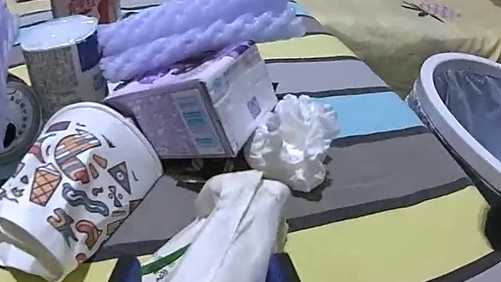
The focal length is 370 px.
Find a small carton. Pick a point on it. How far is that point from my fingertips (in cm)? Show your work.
Where the fingertips would meet: pixel (201, 267), depth: about 13.1 cm
Small carton: pixel (201, 106), depth: about 15.4 cm
Forward = object depth - fingertip depth = 15.4 - 13.1 = 2.3 cm
Right of the fingertips: about 0.0 cm
Down from the fingertips: about -6.2 cm
Straight-line distance = sqrt(forward^2 + right^2 + down^2) = sqrt(2.3^2 + 0.0^2 + (-6.2)^2) = 6.6 cm
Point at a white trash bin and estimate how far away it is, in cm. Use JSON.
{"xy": [488, 111], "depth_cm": 33.0}
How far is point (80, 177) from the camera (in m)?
0.147
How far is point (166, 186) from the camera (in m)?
0.185
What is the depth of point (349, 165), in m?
0.196
